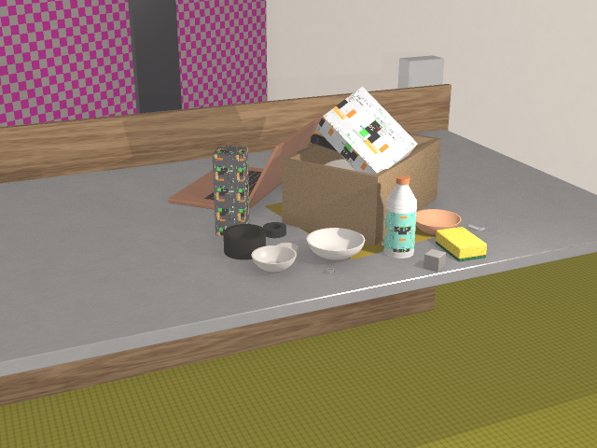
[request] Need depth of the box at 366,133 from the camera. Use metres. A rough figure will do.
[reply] About 1.8m from the camera.
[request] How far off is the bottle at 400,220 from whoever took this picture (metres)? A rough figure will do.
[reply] About 1.7m.
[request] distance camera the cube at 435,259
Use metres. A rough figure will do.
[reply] It's roughly 1.7m from the lens.
